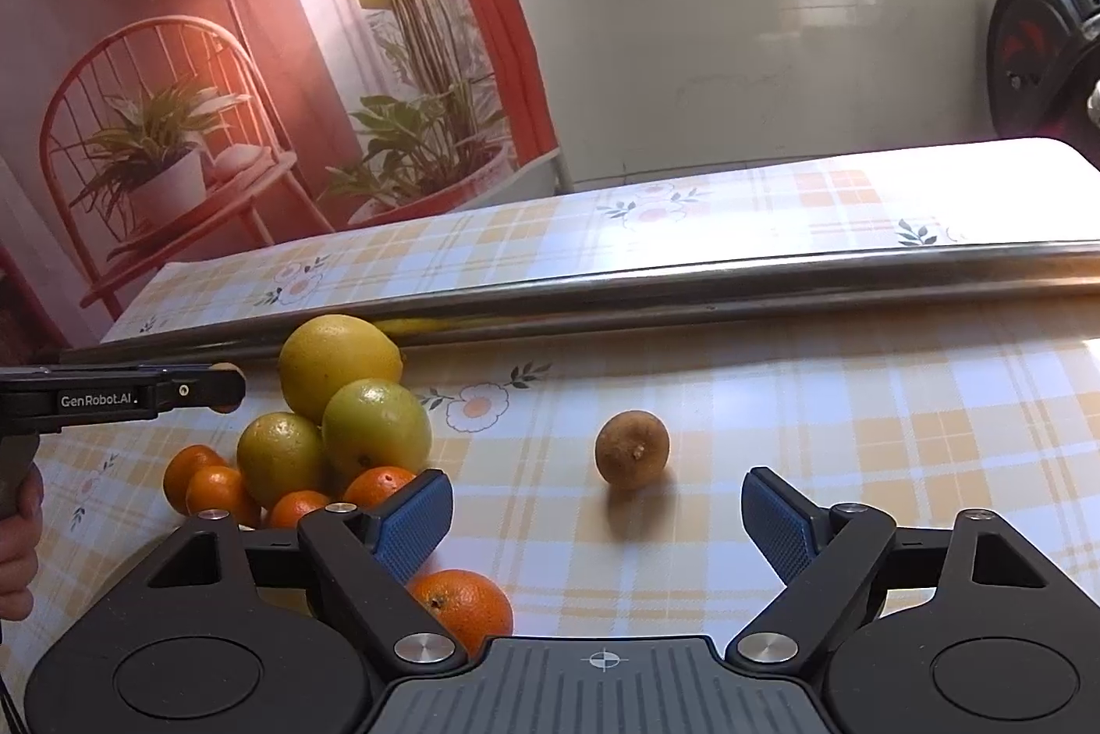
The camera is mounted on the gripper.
If a cloth were dragged sideways across the view toward the right, which would be the final one it met, the lemon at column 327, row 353 or the brown fruit at column 630, row 448?

The brown fruit

The arm must reach the brown fruit at column 630, row 448, starting from the lemon; which direction across the image is that, right or left?

Right

Which side of the tangerine at column 214, row 486 would you tap to send it toward the middle of the picture, left or right?

Left

Suppose the photo fades out column by column, beginning on the left. Is the tangerine at column 214, row 486 gone before the middle of the picture?

Yes

